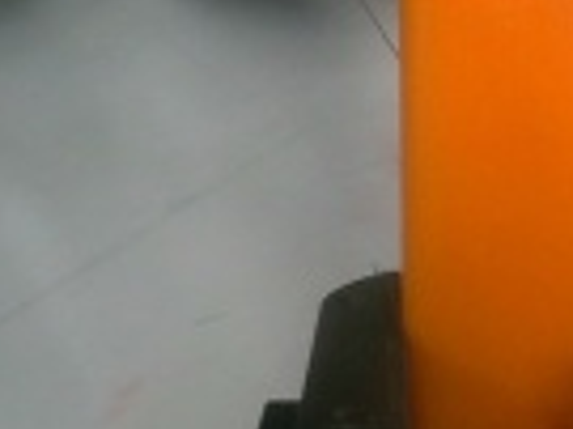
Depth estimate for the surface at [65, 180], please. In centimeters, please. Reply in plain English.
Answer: Along the camera's viewing axis, the surface at [65, 180] is 27.6 centimeters out.
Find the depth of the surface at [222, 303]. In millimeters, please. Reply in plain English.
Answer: In camera coordinates, the surface at [222, 303] has a depth of 247 millimeters.
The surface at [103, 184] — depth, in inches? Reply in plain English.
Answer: From where the picture was taken, the surface at [103, 184] is about 10.7 inches away.
